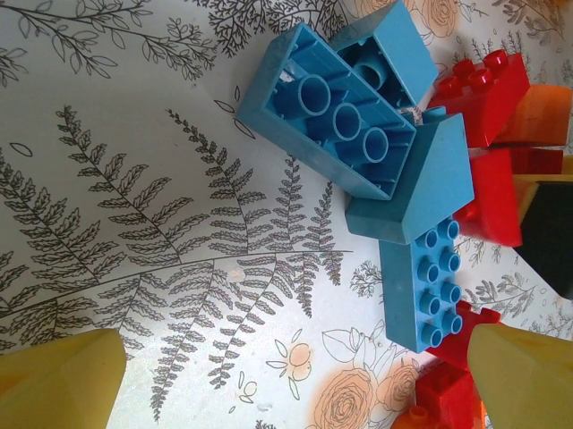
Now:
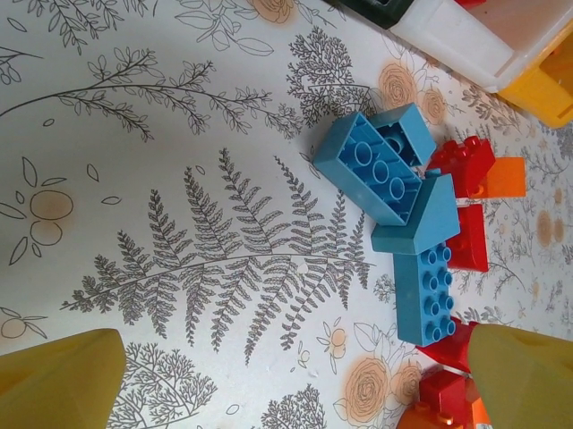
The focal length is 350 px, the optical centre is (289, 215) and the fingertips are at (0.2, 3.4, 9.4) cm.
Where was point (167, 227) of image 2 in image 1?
out of view
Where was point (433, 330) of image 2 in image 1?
[432, 332]
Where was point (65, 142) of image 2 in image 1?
out of view
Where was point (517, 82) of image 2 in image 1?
out of view
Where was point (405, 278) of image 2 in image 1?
[395, 266]
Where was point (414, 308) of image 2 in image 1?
[406, 306]
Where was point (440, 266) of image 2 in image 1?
[444, 246]
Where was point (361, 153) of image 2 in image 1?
[310, 94]
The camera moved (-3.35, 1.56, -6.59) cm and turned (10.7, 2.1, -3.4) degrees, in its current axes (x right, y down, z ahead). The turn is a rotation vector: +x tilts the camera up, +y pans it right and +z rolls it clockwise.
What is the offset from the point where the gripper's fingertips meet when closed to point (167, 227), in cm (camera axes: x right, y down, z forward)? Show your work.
Same point in image 1: out of view, so can't triangulate
Estimated depth ≈ 14.8 cm
Right of the camera = (x - centre x) * depth / focal length = (167 - 289) * 14.8 / 350 = -5.2 cm
Down from the camera = (y - centre y) * depth / focal length = (227 - 215) * 14.8 / 350 = 0.5 cm
Offset = (right, down, depth) - fingertips = (-5.2, 0.5, 14.8) - (0.2, 3.4, 9.4) = (-5.4, -2.9, 5.4) cm
Would the fingertips close on that exact spot? no
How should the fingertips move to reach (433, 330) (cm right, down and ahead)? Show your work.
Same point in image 1: (432, 332)
Lens distortion: small
Corrected for the turn = (432, 332) rotated by (-10.7, -2.1, 3.4) degrees = (419, 417)
Shift in y = 417 - 330 = 87 px
Pixels from centre = 417 - 215 = 202 px
Depth = (focal length * move down - pixels from centre * move ahead) / shift = (350 * 1.56 - 202 * (-6.59)) / 87 = (546 - (-1331.18)) / 87 = 1877.18 / 87 = 21.6 cm
Right of the camera ≈ 9.0 cm
Down from the camera ≈ 7.2 cm
Offset = (right, down, depth) - fingertips = (9.0, 7.2, 21.6) - (0.2, 3.4, 9.4) = (8.8, 3.8, 12.2) cm
Would the fingertips close on that exact spot? no
